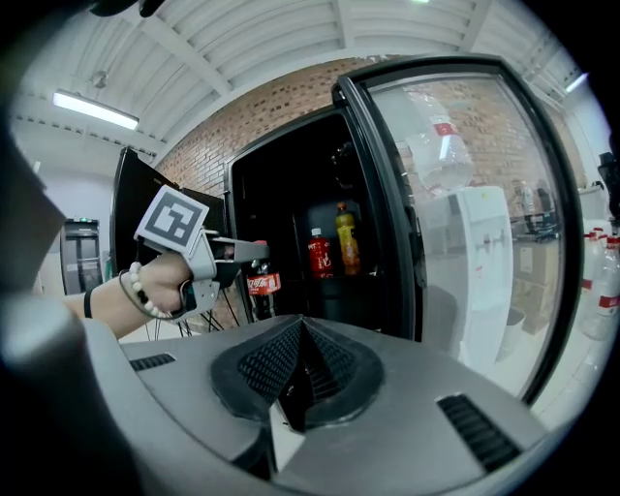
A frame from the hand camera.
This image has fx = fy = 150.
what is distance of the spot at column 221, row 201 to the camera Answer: 1.045 meters from the camera.
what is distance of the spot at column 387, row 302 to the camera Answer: 0.230 meters from the camera.
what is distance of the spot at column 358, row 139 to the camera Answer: 0.235 meters from the camera.
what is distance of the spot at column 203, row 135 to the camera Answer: 1.312 meters from the camera.
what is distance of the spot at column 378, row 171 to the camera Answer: 0.173 meters from the camera.
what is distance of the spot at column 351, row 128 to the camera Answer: 0.240 meters from the camera.
